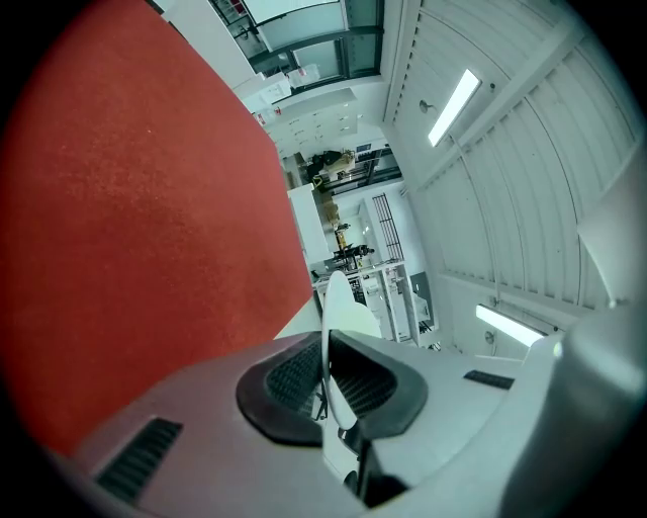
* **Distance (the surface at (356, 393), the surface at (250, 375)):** 6 cm
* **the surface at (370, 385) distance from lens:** 7 cm
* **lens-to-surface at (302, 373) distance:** 8 cm
